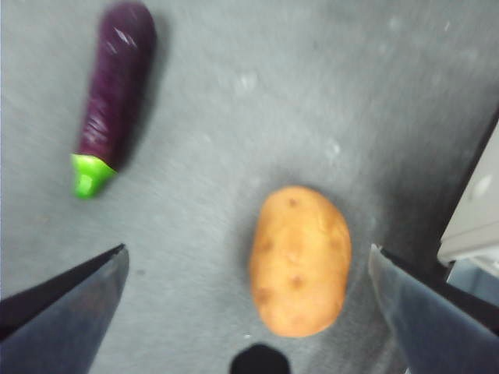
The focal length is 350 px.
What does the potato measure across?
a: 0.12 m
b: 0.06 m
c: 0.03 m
b
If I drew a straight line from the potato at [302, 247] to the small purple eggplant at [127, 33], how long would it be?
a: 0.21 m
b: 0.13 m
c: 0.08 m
a
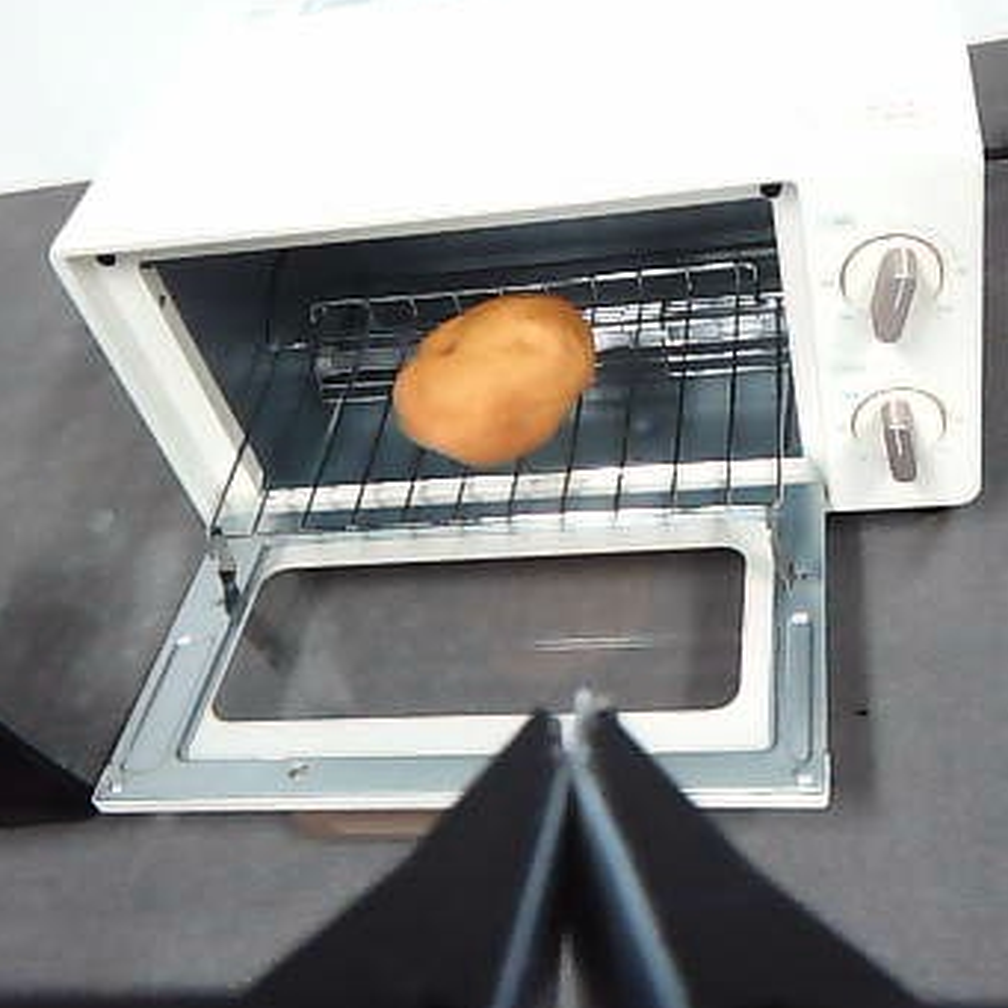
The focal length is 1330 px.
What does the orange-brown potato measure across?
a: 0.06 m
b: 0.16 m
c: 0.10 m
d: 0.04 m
a
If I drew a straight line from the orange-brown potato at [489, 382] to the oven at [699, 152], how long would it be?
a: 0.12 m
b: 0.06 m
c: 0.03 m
a
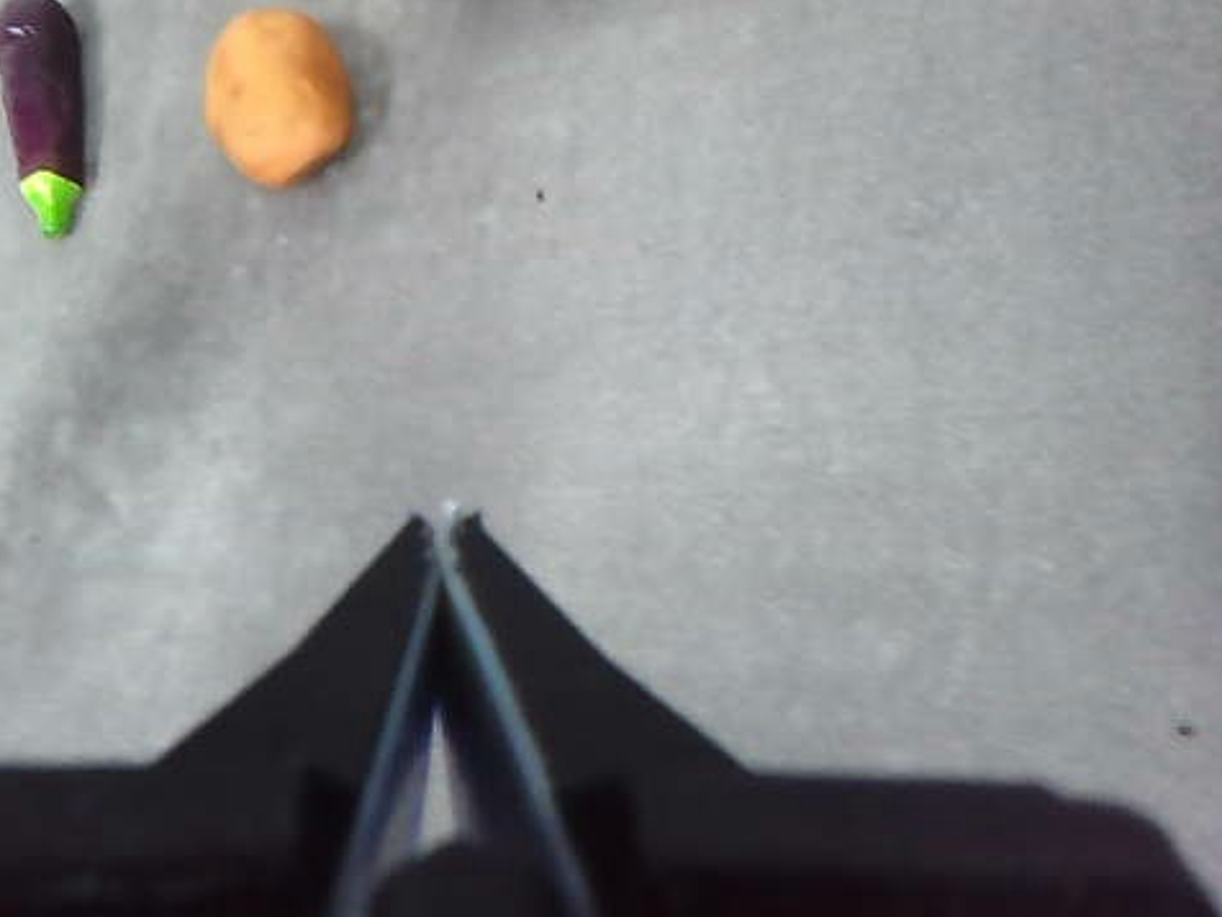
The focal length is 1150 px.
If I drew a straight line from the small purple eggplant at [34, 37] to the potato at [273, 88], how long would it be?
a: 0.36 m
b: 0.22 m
b
